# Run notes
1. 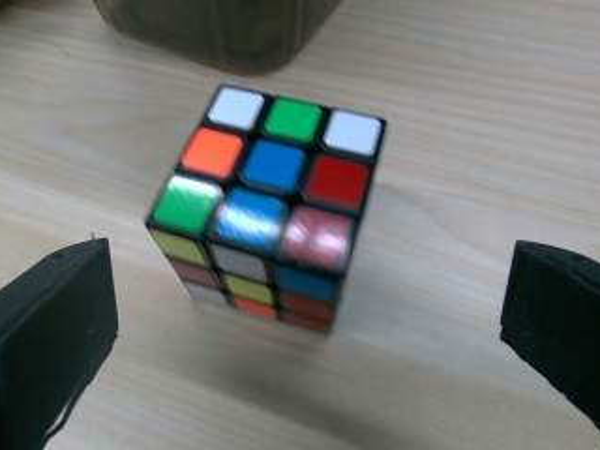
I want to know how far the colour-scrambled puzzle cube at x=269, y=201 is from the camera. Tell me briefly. About 11.2 centimetres.
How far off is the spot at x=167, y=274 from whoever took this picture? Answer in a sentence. It's roughly 16.0 centimetres from the lens.
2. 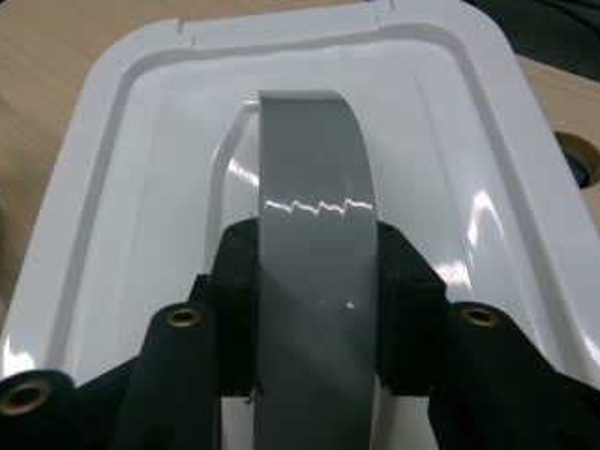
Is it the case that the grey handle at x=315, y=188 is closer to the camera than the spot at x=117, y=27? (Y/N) Y
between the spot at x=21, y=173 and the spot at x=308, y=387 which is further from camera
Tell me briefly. The spot at x=21, y=173.
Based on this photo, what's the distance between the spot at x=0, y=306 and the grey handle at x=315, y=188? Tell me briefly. ~21.7 centimetres
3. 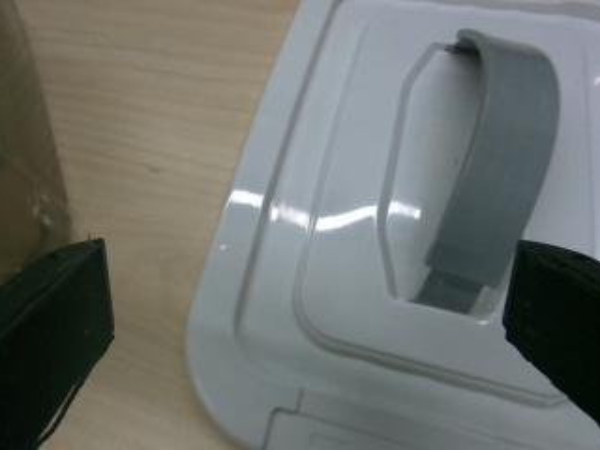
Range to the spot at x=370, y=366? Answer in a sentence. The camera is 14.7 centimetres from the spot at x=370, y=366.
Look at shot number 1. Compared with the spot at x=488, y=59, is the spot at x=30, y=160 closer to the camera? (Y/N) Y
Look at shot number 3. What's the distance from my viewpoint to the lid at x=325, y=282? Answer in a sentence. The camera is 15.9 centimetres from the lid at x=325, y=282.
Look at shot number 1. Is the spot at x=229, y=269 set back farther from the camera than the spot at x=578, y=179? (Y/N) N
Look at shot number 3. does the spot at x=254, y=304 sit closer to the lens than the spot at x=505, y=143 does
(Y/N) N
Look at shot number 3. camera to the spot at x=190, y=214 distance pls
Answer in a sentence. I'd estimate 17.3 centimetres.
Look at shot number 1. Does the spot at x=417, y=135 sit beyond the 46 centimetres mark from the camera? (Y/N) N
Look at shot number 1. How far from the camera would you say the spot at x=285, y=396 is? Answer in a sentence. It's roughly 14.0 centimetres from the lens.
